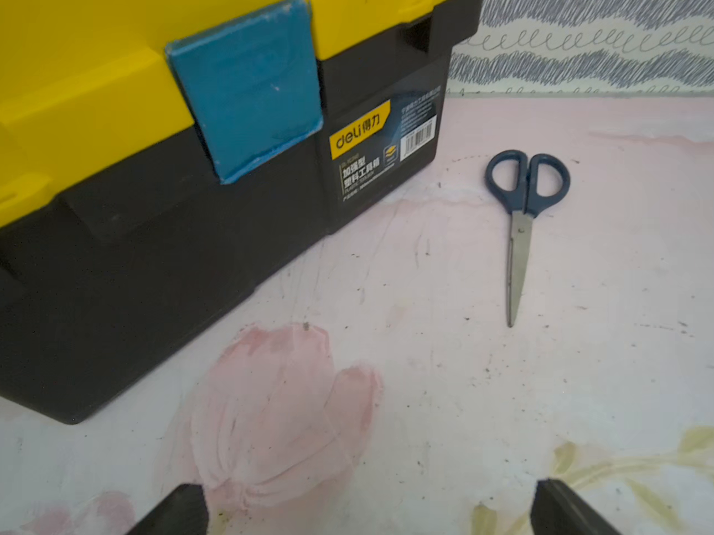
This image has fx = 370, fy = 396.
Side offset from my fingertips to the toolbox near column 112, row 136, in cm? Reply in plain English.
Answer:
The lateral move that lines the hand up with the toolbox near column 112, row 136 is 9.5 cm left.
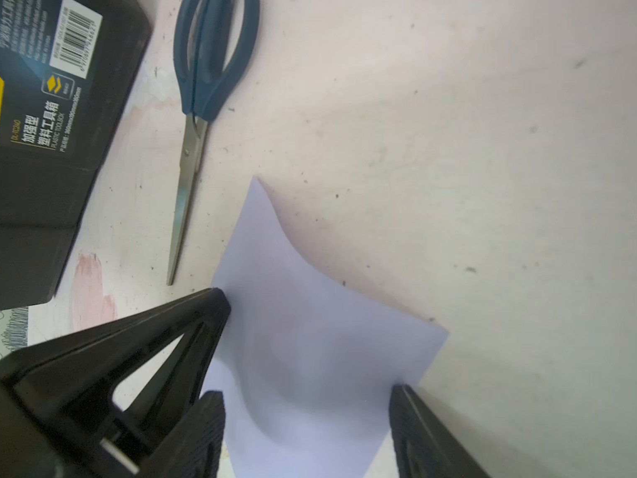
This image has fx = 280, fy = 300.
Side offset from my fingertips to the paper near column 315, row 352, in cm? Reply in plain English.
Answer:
The lateral move that lines the hand up with the paper near column 315, row 352 is 0.4 cm right.
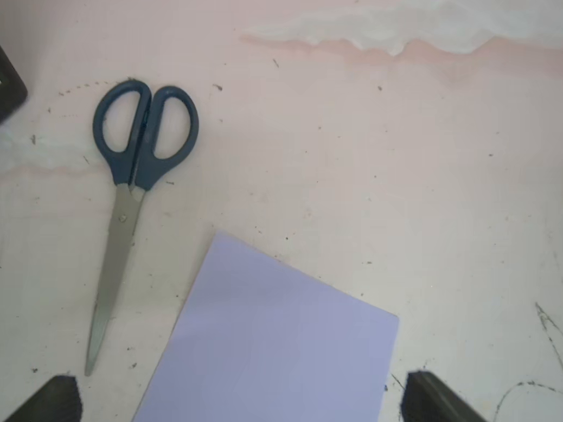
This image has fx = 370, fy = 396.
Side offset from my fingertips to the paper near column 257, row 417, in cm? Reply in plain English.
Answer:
The lateral move that lines the hand up with the paper near column 257, row 417 is 0.9 cm right.
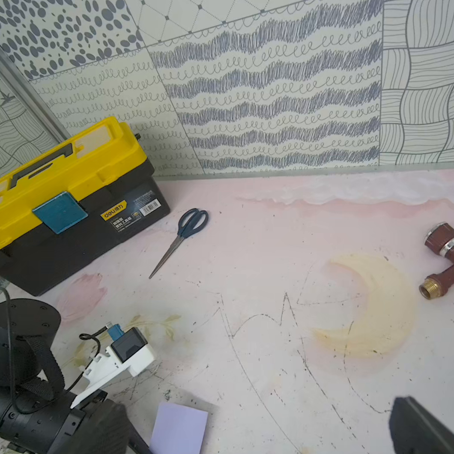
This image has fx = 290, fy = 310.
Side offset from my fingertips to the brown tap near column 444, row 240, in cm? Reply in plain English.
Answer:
The lateral move that lines the hand up with the brown tap near column 444, row 240 is 24.6 cm right.
